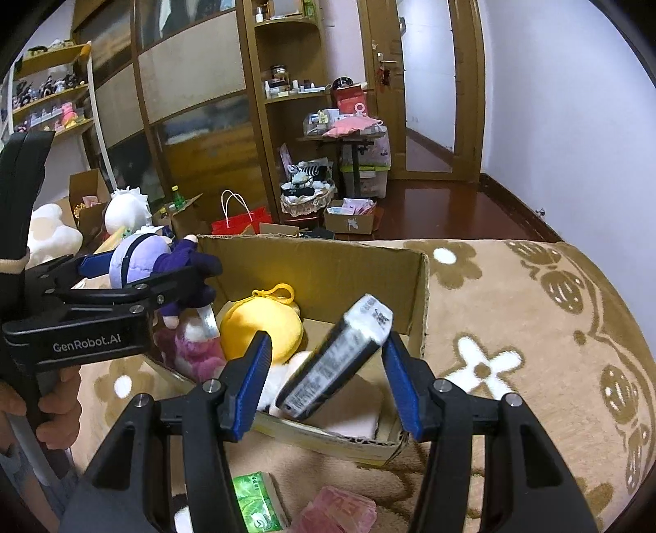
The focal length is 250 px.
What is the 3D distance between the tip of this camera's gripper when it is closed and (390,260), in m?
0.098

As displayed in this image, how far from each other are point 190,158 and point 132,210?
0.616 m

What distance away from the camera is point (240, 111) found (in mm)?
1097

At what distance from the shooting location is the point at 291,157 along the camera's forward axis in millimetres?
1386

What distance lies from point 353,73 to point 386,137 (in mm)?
562

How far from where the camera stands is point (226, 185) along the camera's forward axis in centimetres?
136.1

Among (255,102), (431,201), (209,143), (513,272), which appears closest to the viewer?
(513,272)

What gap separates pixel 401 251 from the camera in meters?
0.192

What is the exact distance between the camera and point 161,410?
0.061 metres

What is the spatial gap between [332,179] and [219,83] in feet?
2.751

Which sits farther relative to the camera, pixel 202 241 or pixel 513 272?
pixel 513 272

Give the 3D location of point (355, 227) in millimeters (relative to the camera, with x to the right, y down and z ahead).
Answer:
(138, -215, 1212)

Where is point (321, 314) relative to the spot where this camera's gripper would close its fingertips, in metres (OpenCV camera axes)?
(-0.007, 0.010, 0.146)

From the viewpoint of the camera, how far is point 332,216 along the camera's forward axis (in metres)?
1.201

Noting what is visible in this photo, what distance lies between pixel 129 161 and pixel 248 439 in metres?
1.901

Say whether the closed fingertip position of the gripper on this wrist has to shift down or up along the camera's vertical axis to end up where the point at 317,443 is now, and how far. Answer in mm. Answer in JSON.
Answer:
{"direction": "down", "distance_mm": 70}

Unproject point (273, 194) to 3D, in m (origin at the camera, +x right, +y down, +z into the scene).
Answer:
(-0.289, -0.421, 1.303)

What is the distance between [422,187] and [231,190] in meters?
1.352

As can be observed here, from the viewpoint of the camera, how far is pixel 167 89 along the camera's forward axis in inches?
34.86

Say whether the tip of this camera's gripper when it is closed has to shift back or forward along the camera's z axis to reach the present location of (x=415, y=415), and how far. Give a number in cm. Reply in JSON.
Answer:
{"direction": "back", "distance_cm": 6.5}

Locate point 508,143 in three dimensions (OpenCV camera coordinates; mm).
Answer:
(1289, -918, 1284)

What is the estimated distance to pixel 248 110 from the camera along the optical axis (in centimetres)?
109.3

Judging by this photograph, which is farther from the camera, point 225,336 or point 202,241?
point 202,241

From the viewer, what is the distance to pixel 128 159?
120.9 cm

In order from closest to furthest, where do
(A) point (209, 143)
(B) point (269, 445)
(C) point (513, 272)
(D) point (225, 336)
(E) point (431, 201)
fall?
(B) point (269, 445) < (D) point (225, 336) < (C) point (513, 272) < (A) point (209, 143) < (E) point (431, 201)

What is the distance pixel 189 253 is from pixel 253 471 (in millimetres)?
189

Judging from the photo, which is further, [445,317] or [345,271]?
[445,317]
